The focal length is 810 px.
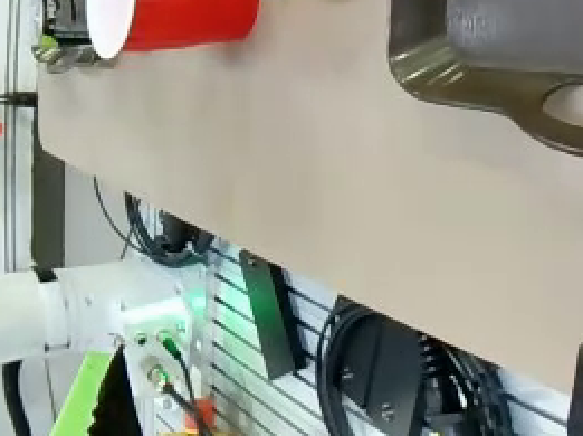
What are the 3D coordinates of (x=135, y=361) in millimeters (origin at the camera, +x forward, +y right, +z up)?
(1037, -204, -188)

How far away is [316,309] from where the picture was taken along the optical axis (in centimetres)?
82.6

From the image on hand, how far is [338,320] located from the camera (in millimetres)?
756

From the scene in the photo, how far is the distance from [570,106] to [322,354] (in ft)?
1.561

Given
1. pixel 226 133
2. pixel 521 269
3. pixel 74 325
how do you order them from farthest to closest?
1. pixel 74 325
2. pixel 226 133
3. pixel 521 269

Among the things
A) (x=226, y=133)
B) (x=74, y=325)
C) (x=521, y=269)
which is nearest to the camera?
(x=521, y=269)

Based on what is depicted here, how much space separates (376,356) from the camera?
0.717 meters

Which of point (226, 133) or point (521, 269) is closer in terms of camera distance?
point (521, 269)

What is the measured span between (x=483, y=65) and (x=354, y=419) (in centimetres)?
46.5

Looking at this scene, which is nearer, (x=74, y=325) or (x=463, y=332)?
(x=463, y=332)

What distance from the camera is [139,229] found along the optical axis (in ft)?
3.559

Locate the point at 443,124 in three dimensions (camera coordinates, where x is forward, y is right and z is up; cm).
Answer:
(42.9, 8.2, 5.0)

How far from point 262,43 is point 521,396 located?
0.330m

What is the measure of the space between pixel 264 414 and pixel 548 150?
0.637 m

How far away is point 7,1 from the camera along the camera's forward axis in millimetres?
3968

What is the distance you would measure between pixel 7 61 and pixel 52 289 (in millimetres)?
3406

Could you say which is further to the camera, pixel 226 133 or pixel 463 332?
pixel 226 133

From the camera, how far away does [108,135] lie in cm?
88.8

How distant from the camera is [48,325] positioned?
3.296 ft

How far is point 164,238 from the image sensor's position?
1.038 m

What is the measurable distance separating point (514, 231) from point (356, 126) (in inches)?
5.60

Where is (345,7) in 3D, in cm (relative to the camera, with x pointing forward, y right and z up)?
(49.7, 3.3, 13.2)

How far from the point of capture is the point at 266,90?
588mm
